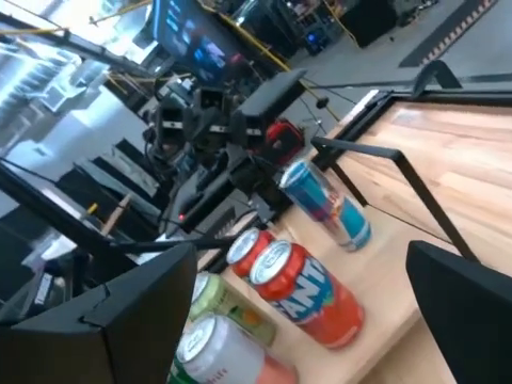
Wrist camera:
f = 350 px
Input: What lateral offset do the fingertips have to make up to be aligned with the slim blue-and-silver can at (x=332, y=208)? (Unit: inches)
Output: With respect to the gripper tips, the lateral displacement of the slim blue-and-silver can at (x=332, y=208) is 2.4 in to the right.
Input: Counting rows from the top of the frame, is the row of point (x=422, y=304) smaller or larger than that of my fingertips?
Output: The row number is larger for point (x=422, y=304).
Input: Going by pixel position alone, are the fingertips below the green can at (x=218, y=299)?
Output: No.
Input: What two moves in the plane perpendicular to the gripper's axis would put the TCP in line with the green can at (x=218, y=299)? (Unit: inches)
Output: The in-plane displacement from the gripper axis to the green can at (x=218, y=299) amounts to 3.1 in to the left and 8.4 in down.
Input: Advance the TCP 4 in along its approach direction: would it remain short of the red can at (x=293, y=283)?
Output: yes
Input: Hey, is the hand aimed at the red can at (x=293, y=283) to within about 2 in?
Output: no
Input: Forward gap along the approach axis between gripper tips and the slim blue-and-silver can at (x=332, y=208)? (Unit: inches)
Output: Looking down the gripper's axis, the fingertips are behind the slim blue-and-silver can at (x=332, y=208) by 12.0 in.
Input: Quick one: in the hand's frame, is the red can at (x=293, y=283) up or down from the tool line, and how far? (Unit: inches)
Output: The up/down move of the end effector in its own frame that lines it up with the red can at (x=293, y=283) is 5.3 in down.
